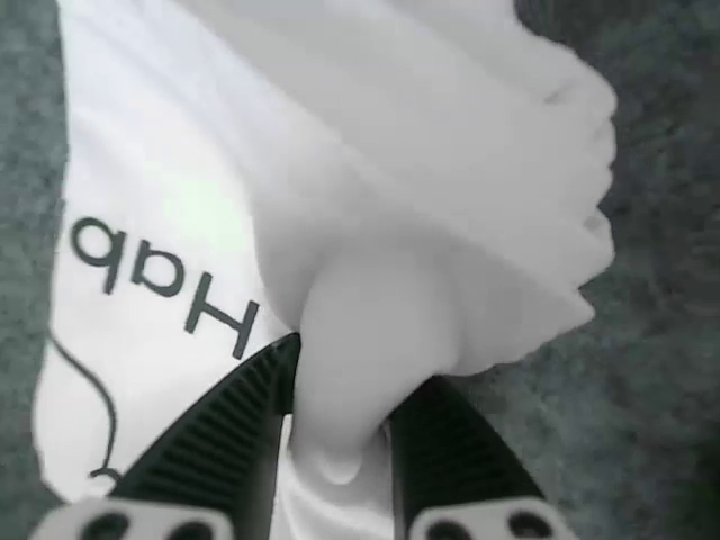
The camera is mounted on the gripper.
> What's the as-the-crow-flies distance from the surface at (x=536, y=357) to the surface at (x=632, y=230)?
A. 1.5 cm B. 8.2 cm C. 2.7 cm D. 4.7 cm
D. 4.7 cm
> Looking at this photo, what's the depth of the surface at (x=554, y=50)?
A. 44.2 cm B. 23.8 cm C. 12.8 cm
C. 12.8 cm
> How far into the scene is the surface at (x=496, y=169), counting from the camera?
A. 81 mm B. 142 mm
B. 142 mm
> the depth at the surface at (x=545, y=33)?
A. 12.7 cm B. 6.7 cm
A. 12.7 cm
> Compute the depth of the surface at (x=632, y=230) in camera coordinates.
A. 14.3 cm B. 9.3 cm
A. 14.3 cm
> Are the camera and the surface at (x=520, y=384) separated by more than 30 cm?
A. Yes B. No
B. No
